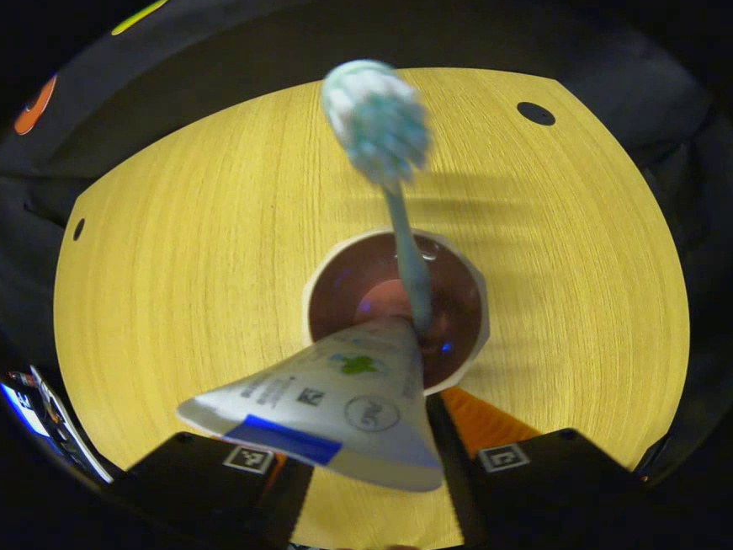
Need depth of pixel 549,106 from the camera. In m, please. 0.298
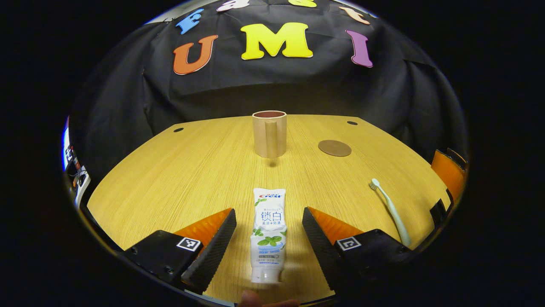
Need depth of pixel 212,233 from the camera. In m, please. 0.092
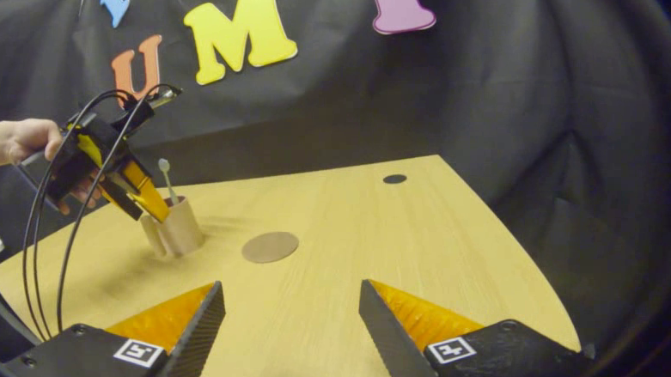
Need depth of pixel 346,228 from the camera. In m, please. 0.451
